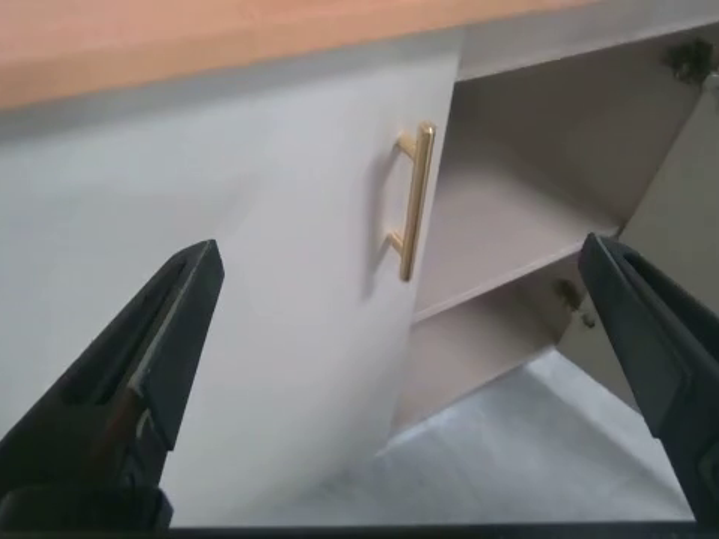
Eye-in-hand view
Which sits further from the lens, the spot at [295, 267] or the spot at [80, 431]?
the spot at [295, 267]
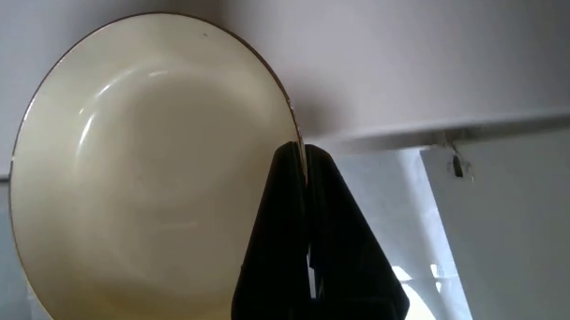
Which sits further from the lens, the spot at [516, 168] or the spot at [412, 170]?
the spot at [412, 170]
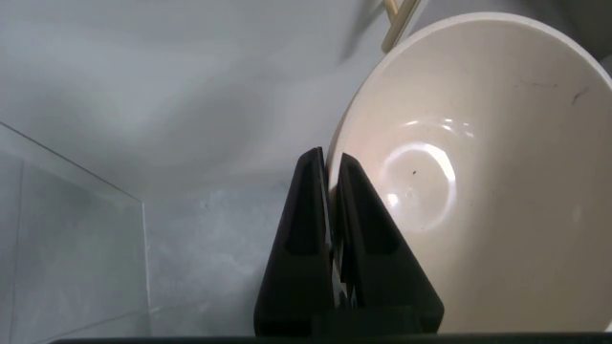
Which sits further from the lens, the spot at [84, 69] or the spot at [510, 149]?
the spot at [84, 69]
